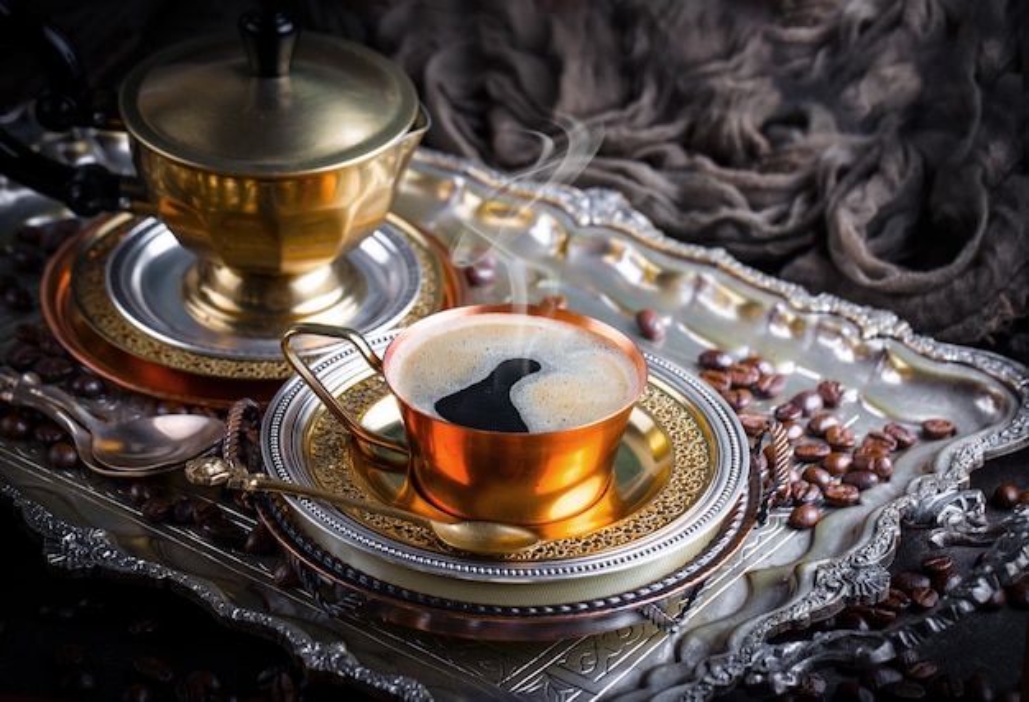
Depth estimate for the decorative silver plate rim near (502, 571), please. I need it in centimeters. 65.6 cm
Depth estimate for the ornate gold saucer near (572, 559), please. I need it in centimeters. 65.9 cm
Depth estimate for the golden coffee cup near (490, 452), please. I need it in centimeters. 66.1 cm
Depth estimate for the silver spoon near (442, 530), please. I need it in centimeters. 66.8 cm
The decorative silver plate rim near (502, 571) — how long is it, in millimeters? 149 mm
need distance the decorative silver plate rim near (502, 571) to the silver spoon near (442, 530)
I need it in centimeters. 2.5 cm
